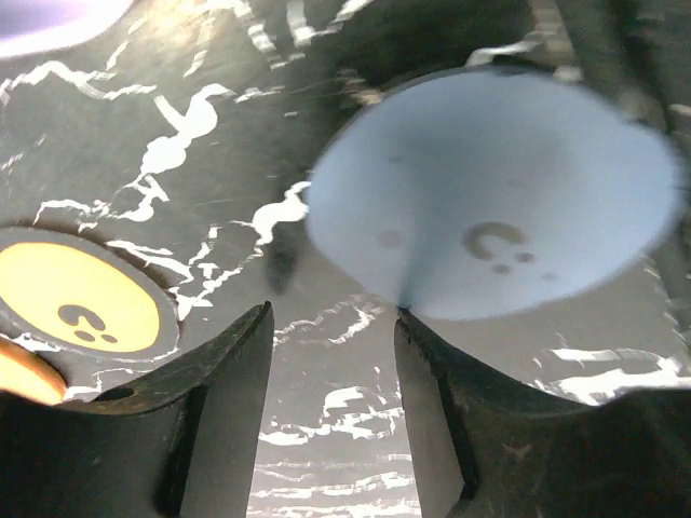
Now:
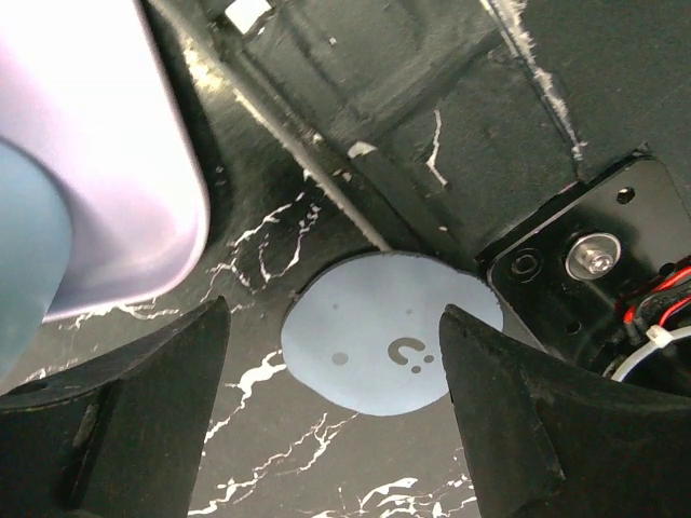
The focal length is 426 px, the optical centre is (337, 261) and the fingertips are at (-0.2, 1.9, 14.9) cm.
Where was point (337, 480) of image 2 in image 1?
[375, 360]
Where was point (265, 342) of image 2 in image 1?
[293, 162]
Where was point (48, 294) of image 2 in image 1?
out of view
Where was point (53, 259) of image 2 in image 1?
out of view
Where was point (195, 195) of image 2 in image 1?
out of view
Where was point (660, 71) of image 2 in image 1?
out of view
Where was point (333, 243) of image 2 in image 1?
out of view
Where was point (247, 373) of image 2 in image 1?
[264, 210]
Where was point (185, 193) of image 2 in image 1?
out of view
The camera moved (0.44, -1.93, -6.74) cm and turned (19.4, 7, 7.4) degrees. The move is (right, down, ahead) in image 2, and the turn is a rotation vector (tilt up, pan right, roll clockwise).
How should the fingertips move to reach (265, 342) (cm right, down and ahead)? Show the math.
Match in image 1: (293, 162)
Lens distortion: small
Without the rotation = (293, 162) rotated by (-19.4, -7, -7.4) degrees = (237, 317)
Shift in x = 237 - 265 = -28 px
Pixels from centre = 237 - 337 = -100 px
Depth = (focal length × move right - pixels from centre × move ahead) / shift = (426 × 0.44 - (-100) × (-6.74)) / (-28) = (187.44 - 674) / (-28) = -486.56 / (-28) = 17.4 cm
Right of the camera = (x - centre x) × depth / focal length = (265 - 337) × 17.4 / 426 = -2.9 cm
Down from the camera = (y - centre y) × depth / focal length = (342 - 261) × 17.4 / 426 = 3.3 cm
Offset = (right, down, depth) - fingertips = (-2.9, 3.3, 17.4) - (-0.2, 1.9, 14.9) = (-2.7, 1.4, 2.5) cm
Between the fingers? no
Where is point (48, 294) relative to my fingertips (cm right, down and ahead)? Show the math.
Match in image 1: out of view, so can't triangulate
Depth by eye ≈ 13.1 cm
Right of the camera = (x - centre x) × depth / focal length = (48 - 337) × 13.1 / 426 = -8.9 cm
Down from the camera = (y - centre y) × depth / focal length = (294 - 261) × 13.1 / 426 = 1.0 cm
Offset = (right, down, depth) - fingertips = (-8.9, 1.0, 13.1) - (-0.2, 1.9, 14.9) = (-8.7, -0.9, -1.8) cm
Between the fingers? no
